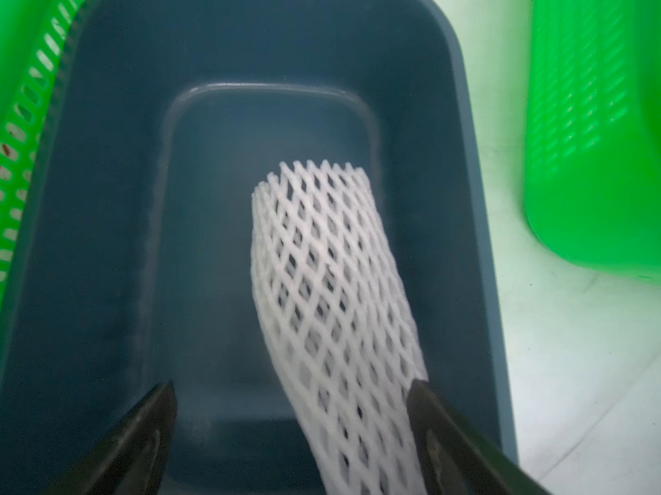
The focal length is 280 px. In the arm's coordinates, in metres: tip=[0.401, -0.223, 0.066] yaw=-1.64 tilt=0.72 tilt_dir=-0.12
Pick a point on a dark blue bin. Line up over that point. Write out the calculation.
Dark blue bin: pixel (201, 90)
Going straight down, the gripper lands at: (292, 392)
Error right in the image ≈ -0.055 m
Error up in the image ≈ 0.153 m
Image right, in the arm's axes = (cos(yaw), sin(yaw)) = (cos(-1.64), sin(-1.64)) = (-0.069, -0.998)
Image up, in the arm's axes = (-sin(yaw), cos(yaw)) = (0.998, -0.069)
Move = error right × image right + error up × image up = -0.055 × (-0.069, -0.998) + 0.153 × (0.998, -0.069) = (0.156, 0.044) m
Goal = tip + move = (0.401, -0.223) + (0.156, 0.044) = (0.557, -0.179) m
Length of the move = √(0.156² + 0.044²) = 0.162 m
Lined up to begin with (within 0.02 m)? 0.162 ≥ 0.02, so no
